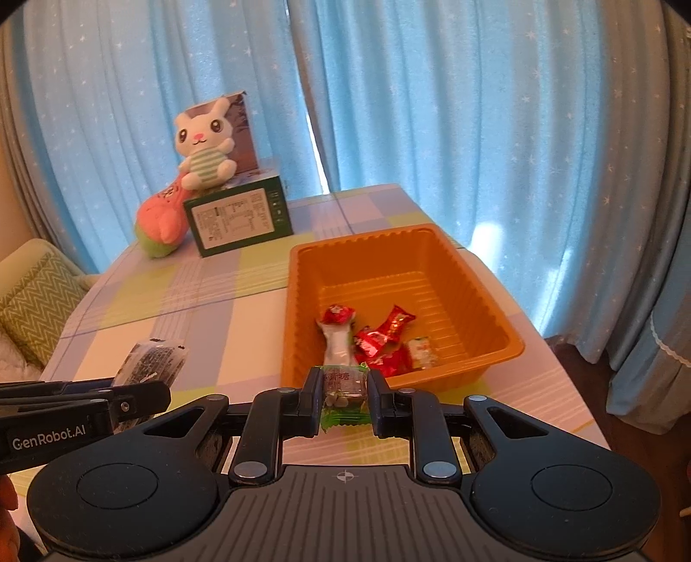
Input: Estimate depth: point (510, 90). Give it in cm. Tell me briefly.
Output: Roughly 64.9 cm from the viewpoint.
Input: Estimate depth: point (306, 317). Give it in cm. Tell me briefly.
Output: Roughly 36.8 cm from the viewpoint.
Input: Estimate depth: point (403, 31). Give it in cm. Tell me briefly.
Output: Roughly 59.7 cm from the viewpoint.
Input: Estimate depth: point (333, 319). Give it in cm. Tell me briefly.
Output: Roughly 39.6 cm from the viewpoint.
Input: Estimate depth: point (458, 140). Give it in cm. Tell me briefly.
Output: Roughly 74.4 cm from the viewpoint.
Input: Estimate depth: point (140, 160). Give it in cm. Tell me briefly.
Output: Roughly 85.0 cm from the viewpoint.
